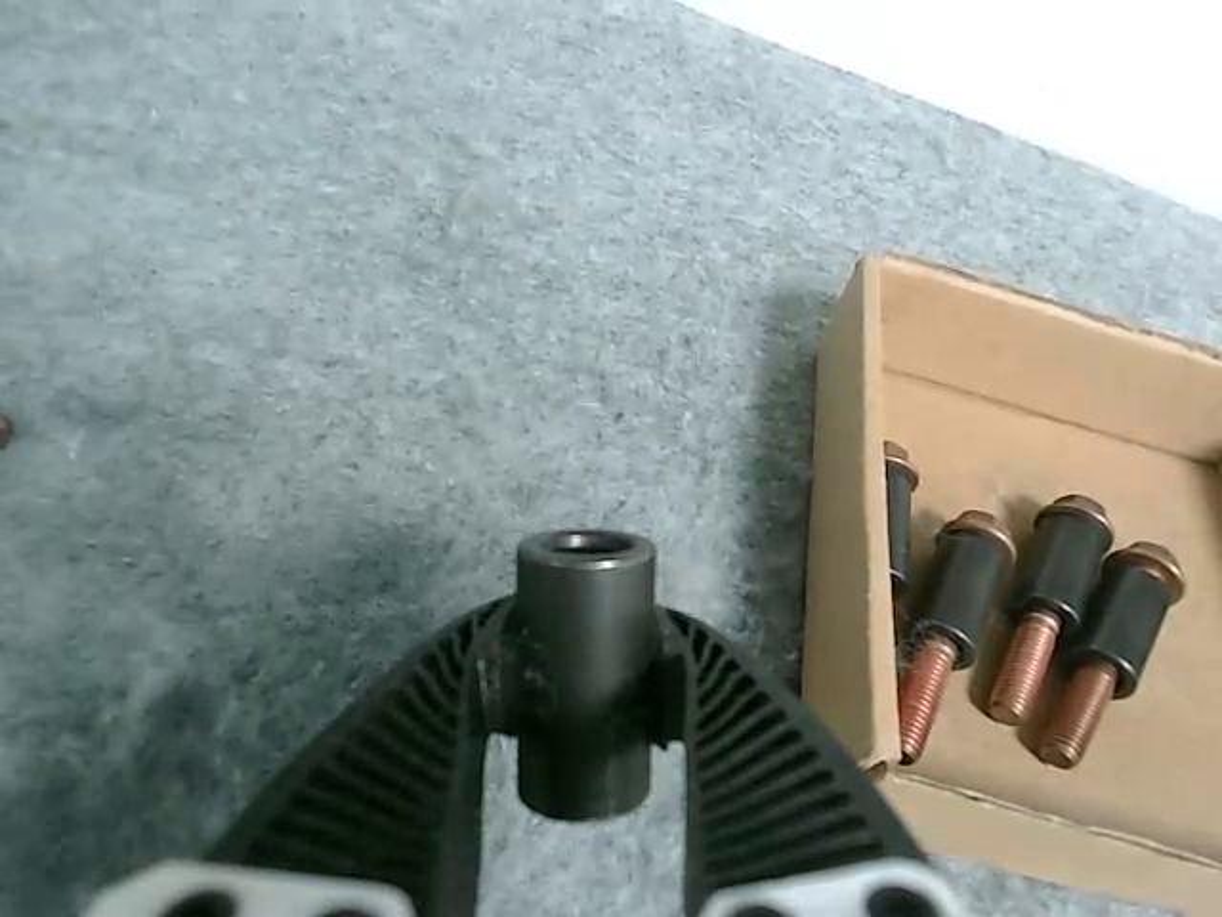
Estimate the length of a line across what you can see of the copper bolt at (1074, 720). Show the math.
Actual size ≈ 3.0 cm
Edges: (1052, 765), (1104, 661)
Size in the image = √((1104 - 1052)² + (765 - 661)²) = 116 px
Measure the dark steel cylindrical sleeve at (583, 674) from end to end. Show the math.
Actual size ≈ 3.8 cm
Edges: (583, 532), (583, 818)
Size in the image = 818 - 532 = 286 px
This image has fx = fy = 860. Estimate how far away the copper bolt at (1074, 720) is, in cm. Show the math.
Distance from the camera = focal length · actual size / size in the image = 860 · 3.0 / 116 = 22.2 cm
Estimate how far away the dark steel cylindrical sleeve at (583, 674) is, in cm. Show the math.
Distance from the camera = focal length · actual size / size in the image = 860 · 3.8 / 286 = 11.4 cm
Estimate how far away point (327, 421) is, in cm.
21.4
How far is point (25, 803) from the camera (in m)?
0.151
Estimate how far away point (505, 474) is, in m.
0.219
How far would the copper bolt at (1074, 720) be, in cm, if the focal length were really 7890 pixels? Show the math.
Distance from the camera = focal length · actual size / size in the image = 7890 · 3.0 / 116 = 204.1 cm
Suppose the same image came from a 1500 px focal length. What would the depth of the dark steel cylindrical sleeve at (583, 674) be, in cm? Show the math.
Distance from the camera = focal length · actual size / size in the image = 1500 · 3.8 / 286 = 19.9 cm
